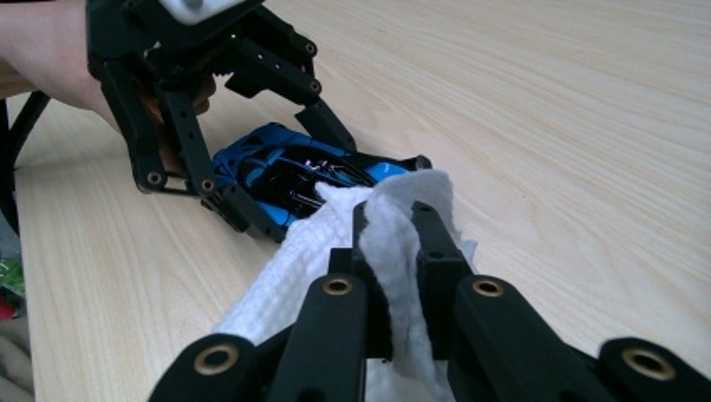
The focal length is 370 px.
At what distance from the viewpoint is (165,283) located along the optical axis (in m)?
0.199

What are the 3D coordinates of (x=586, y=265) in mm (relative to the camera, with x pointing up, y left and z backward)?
(-31, -111, -174)

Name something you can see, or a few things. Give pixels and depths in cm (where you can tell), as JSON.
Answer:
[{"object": "folded white wipe", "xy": [292, 268]}, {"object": "car", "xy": [267, 171], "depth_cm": 20.5}]

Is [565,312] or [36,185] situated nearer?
[565,312]

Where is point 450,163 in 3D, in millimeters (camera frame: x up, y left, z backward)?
(24, -61, -233)

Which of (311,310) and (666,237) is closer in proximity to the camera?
(311,310)

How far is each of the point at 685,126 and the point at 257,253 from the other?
0.273 meters

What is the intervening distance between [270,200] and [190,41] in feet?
0.277

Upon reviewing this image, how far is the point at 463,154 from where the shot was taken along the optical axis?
23.6 centimetres

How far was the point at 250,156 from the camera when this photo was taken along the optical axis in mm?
213

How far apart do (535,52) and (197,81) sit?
273 mm

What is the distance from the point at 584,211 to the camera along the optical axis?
0.195 m

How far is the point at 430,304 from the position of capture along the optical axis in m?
0.076

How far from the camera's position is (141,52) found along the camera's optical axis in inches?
6.16

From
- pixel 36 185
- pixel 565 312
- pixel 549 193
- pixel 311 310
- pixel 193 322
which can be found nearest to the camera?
pixel 311 310

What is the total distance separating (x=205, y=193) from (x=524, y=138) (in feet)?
0.648

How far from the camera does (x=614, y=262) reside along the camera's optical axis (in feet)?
0.569

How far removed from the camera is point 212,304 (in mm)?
187
